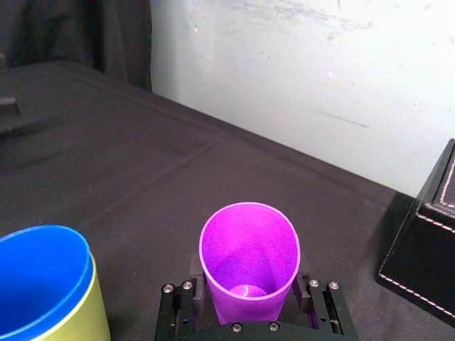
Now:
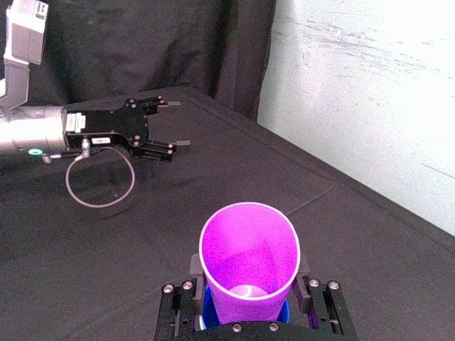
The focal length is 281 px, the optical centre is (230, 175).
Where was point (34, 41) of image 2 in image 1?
out of view
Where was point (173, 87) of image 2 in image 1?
[47, 62]
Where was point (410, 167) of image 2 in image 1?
[307, 116]
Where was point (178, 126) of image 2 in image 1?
[46, 101]
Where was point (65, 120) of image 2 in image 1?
out of view
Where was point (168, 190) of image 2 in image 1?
[20, 171]
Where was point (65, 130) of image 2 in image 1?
out of view
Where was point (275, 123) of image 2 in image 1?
[178, 93]
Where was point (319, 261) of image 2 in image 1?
[198, 215]
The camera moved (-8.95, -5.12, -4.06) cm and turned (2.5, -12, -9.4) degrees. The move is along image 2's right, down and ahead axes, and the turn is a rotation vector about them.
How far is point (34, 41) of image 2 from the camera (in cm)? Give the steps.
In image 1: out of view, so can't triangulate
Depth ≈ 23.9 cm
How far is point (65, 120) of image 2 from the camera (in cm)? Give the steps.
In image 1: out of view, so can't triangulate
Depth ≈ 33.8 cm
